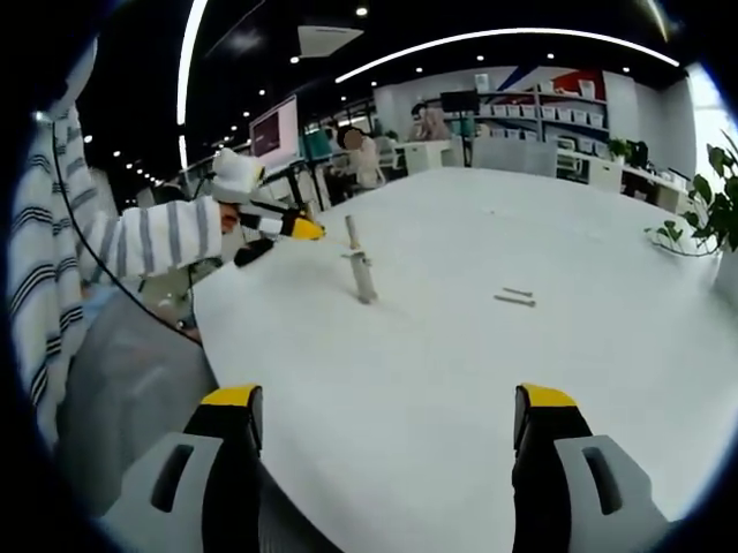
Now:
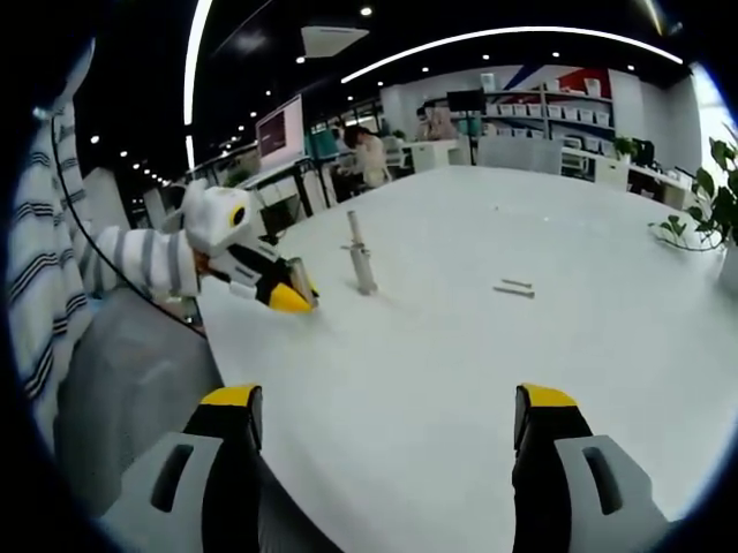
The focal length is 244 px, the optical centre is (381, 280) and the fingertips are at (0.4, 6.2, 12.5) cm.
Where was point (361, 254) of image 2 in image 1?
[362, 263]
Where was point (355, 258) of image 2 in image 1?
[355, 267]
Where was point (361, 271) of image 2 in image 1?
[361, 280]
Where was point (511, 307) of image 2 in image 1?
[511, 316]
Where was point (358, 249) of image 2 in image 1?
[358, 258]
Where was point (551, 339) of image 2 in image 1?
[551, 346]
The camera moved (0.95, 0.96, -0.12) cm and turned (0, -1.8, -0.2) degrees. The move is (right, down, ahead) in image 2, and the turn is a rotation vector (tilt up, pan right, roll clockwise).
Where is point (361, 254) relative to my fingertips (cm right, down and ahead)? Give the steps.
Match in image 1: (362, 263)
Lens distortion: small
Corrected for the turn = (362, 263) rotated by (0, 1.8, 0.2) degrees = (370, 263)
Shift in x = 370 - 361 = 9 px, too small to triangulate
Depth by eye: about 28.6 cm
Right of the camera: about -2.3 cm
Down from the camera: about -3.2 cm
Offset = (right, down, depth) - fingertips = (-2.3, -3.2, 28.6) - (0.4, 6.2, 12.5) = (-2.7, -9.4, 16.1) cm
Is that point where the fingertips would close? no
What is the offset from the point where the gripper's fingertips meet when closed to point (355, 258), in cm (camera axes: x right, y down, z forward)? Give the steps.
Match in image 1: (355, 267)
Lens distortion: small
Corrected for the turn = (355, 267) rotated by (0, 1.8, 0.2) degrees = (363, 267)
Shift in y = 267 - 258 = 9 px, too small to triangulate
Depth by eye: about 29.1 cm
Right of the camera = (x - centre x) * depth / focal length = (355 - 381) * 29.1 / 244 = -3.1 cm
Down from the camera = (y - centre y) * depth / focal length = (258 - 280) * 29.1 / 244 = -2.6 cm
Offset = (right, down, depth) - fingertips = (-3.1, -2.6, 29.1) - (0.4, 6.2, 12.5) = (-3.5, -8.8, 16.6) cm
Is that point where the fingertips would close? no
